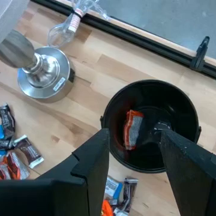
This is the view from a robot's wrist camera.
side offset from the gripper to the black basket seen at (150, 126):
right: 4.7 cm
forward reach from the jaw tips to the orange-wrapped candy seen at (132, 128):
26.5 cm
